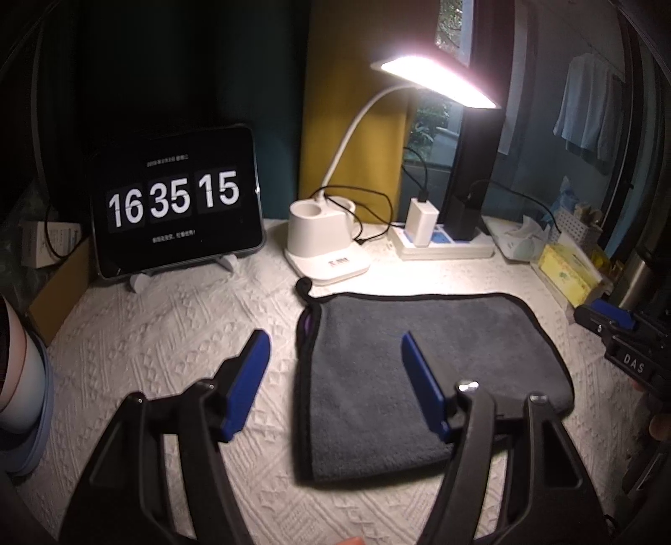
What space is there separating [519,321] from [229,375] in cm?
33.4

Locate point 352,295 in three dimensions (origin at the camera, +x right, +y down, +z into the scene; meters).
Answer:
(0.021, 0.027, 0.283)

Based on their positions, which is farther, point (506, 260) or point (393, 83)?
point (506, 260)

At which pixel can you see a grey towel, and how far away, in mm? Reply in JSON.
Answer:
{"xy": [370, 384], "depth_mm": 203}

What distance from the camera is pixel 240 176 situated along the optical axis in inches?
12.42

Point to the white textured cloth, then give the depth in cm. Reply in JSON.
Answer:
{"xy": [176, 336], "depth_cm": 22.6}

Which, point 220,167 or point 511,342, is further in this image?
point 220,167

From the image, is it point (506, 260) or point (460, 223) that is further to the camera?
point (506, 260)

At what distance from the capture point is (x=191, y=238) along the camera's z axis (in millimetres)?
299

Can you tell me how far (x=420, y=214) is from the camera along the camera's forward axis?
0.337 meters

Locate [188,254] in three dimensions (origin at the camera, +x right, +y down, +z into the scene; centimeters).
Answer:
(-19.0, -2.2, 30.1)

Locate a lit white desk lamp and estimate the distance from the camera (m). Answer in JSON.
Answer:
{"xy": [327, 247], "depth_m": 0.341}

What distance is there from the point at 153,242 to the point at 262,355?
0.908 feet

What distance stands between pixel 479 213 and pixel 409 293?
187mm

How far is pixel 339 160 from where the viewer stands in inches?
13.03

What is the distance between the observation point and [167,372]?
19.2 cm

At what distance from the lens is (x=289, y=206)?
0.408 metres

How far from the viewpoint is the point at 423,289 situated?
323 mm

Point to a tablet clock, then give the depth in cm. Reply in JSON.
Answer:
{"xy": [176, 206], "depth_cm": 28.4}

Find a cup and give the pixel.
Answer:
[21, 377]

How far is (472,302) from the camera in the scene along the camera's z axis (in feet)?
0.969

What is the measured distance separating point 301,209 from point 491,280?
1.009 ft
